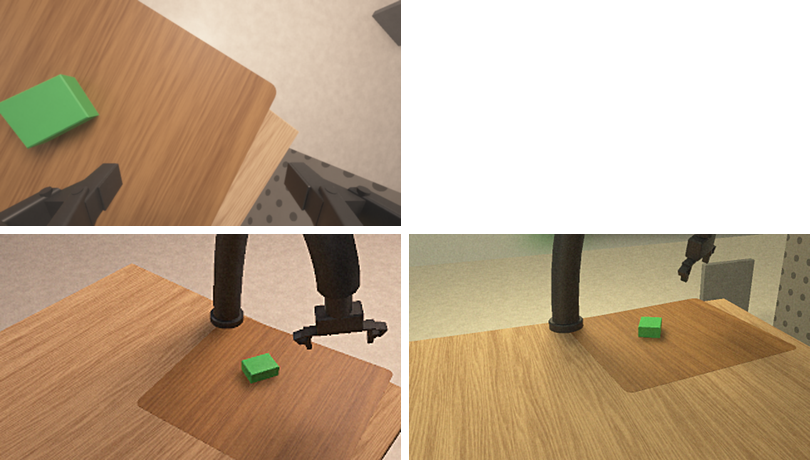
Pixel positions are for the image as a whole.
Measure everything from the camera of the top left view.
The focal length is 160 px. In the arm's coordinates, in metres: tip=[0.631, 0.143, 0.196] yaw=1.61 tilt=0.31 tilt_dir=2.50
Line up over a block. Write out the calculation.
Block: at (47, 110)
Where the gripper would land: (184, 132)
Offset right in the picture ≈ -0.148 m
Offset up in the picture ≈ 0.038 m
Picture right, in the arm's axes = (cos(yaw), sin(yaw)) = (cos(1.61), sin(1.61)) = (-0.039, 0.999)
Picture up, in the arm's axes = (-sin(yaw), cos(yaw)) = (-0.999, -0.039)
Move = offset right × picture right + offset up × picture up = -0.148 × (-0.039, 0.999) + 0.038 × (-0.999, -0.039) = (-0.032, -0.149) m
Goal = tip + move = (0.631, 0.143) + (-0.032, -0.149) = (0.599, -0.006) m
Distance to move = √((-0.032)² + (-0.149)²) = 0.152 m
Lined up before moving (within 0.02 m)? 0.152 ≥ 0.02, so no
